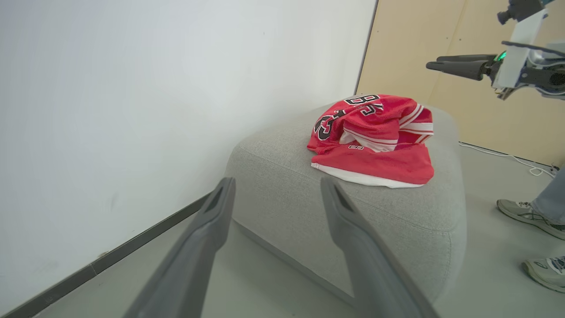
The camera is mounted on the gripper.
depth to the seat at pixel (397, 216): 14.1 inches.
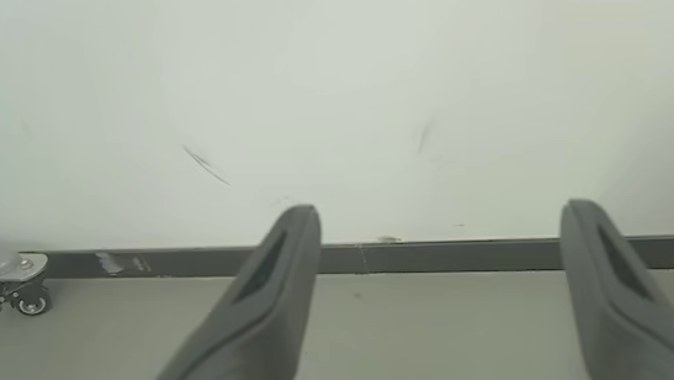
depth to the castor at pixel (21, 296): 32.3 inches.
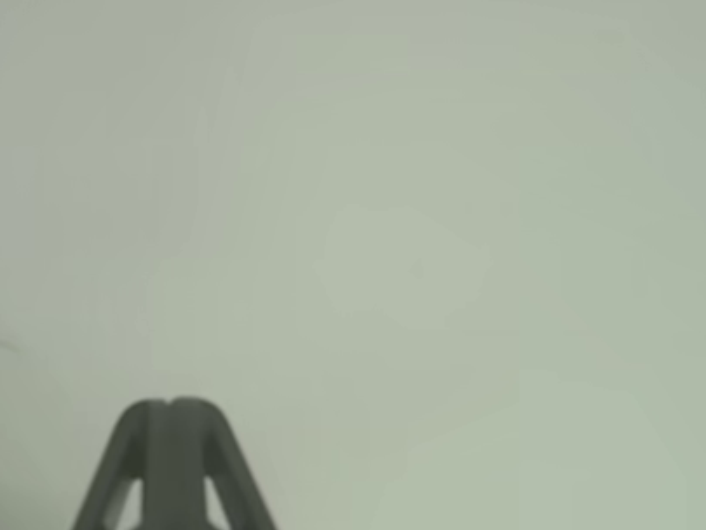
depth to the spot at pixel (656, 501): 33.8 inches.
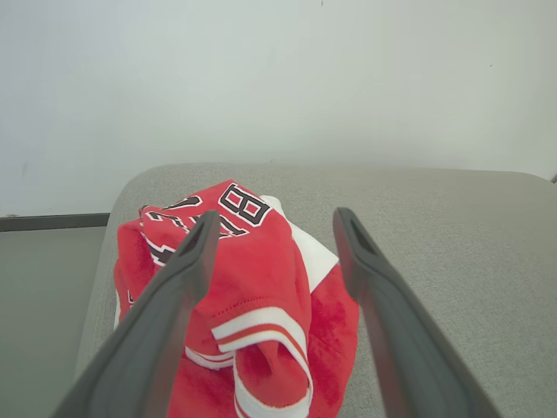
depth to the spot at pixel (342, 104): 25.5 inches.
